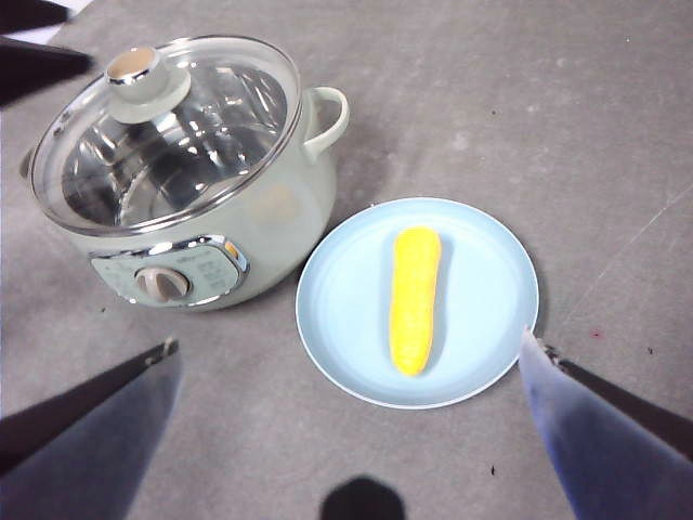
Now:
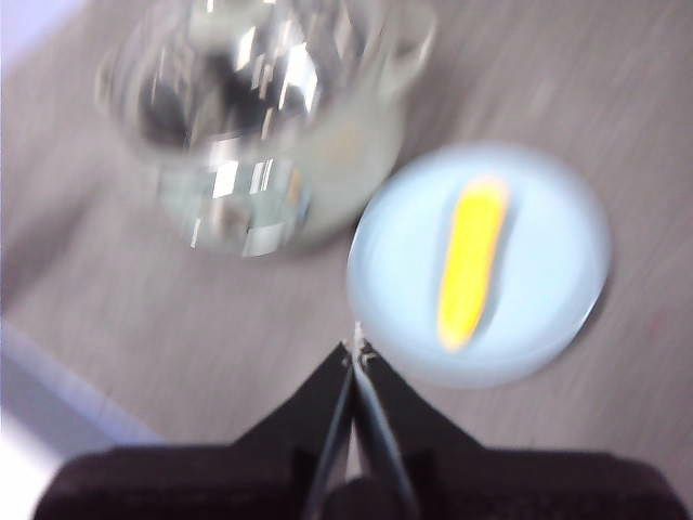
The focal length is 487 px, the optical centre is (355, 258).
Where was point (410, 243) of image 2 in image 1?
[357, 280]
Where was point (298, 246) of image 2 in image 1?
[243, 296]
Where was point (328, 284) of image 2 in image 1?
[279, 331]
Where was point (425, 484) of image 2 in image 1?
on the gripper
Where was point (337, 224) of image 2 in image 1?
[281, 275]
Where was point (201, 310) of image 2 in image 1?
hidden
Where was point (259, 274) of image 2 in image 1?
[206, 329]
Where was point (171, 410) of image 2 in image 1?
hidden
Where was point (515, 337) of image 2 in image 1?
[467, 364]
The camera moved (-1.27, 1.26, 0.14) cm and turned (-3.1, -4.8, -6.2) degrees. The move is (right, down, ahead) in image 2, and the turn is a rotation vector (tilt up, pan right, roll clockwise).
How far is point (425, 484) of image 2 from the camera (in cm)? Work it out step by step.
Same point in image 1: it moves with the camera, so can't triangulate
Depth ≈ 6.3 cm
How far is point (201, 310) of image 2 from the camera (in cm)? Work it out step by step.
Same point in image 1: hidden, so can't triangulate
Depth ≈ 45.4 cm
